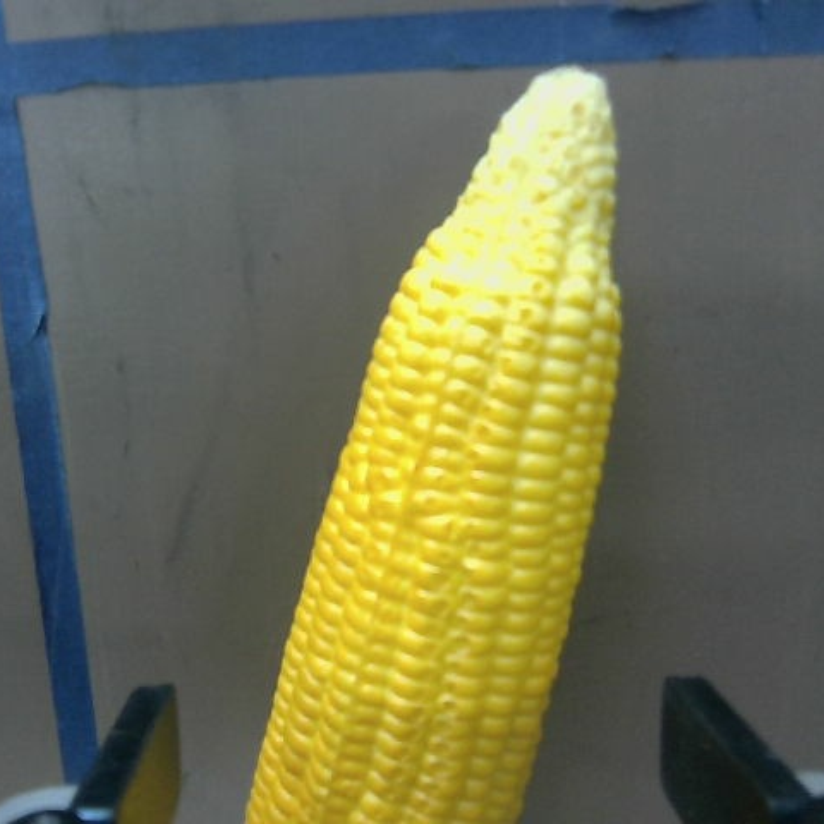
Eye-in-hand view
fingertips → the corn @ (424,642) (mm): 38
